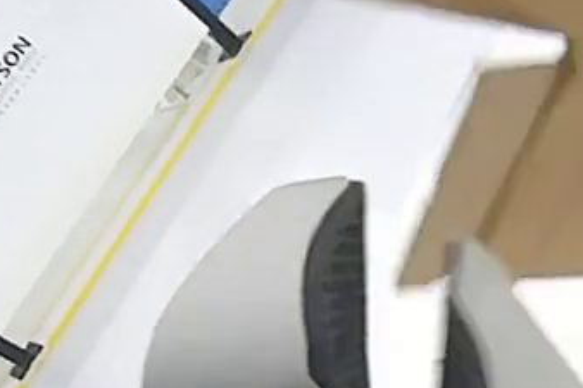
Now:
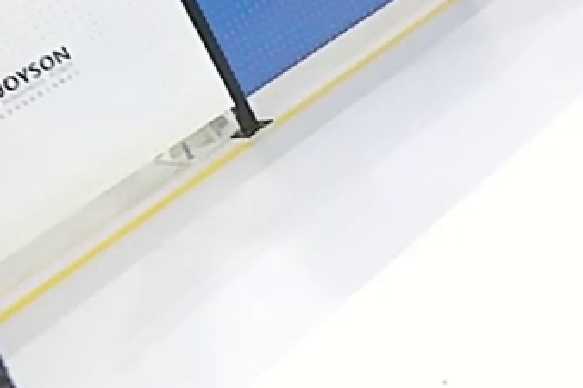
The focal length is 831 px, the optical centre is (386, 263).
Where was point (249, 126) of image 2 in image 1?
[231, 45]
